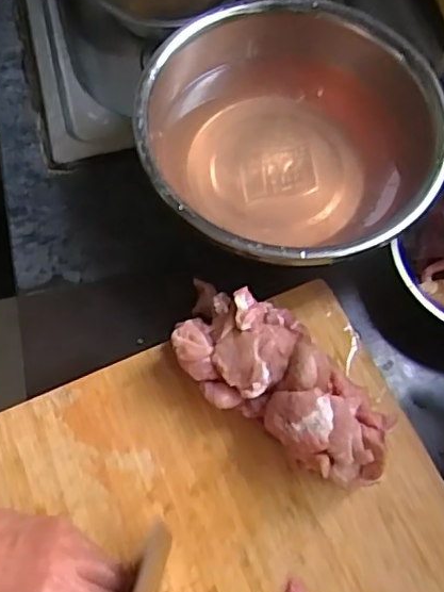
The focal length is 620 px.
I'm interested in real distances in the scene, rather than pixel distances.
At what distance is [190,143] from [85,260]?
14.4cm

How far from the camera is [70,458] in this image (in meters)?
0.468

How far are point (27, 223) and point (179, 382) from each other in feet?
0.693

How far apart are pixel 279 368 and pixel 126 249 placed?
19.9cm

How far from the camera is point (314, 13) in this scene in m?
0.525

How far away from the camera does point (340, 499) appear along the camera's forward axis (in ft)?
1.520

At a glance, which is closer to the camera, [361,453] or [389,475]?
[361,453]

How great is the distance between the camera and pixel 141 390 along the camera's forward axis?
1.606ft

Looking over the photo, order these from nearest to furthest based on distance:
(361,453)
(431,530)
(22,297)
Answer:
(361,453) → (431,530) → (22,297)

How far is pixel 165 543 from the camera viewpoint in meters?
0.443

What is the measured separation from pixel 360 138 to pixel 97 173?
252 mm

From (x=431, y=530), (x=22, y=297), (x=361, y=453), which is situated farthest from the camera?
(x=22, y=297)

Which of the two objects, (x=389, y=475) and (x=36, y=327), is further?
(x=36, y=327)

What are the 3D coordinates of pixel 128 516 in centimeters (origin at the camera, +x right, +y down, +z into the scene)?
(-6.8, 15.9, 45.3)

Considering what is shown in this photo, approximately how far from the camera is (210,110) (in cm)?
57.3

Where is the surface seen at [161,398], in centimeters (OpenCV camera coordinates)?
(-4.8, 8.0, 48.8)

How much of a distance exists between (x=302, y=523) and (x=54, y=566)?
0.580ft

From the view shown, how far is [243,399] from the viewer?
45.2 centimetres

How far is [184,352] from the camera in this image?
0.448 m

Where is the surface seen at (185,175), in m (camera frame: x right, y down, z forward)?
(-0.033, -0.109, 0.551)

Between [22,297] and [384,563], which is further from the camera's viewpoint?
[22,297]

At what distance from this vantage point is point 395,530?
45.2 centimetres

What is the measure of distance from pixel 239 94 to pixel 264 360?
10.60 inches
